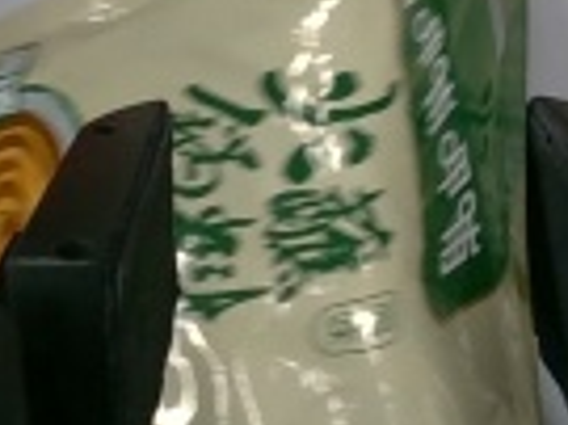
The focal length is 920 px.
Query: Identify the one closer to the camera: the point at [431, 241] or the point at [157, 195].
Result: the point at [157, 195]
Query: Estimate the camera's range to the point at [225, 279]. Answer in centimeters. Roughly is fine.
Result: 17 centimetres
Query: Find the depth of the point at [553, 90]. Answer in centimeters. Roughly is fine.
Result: 16 centimetres
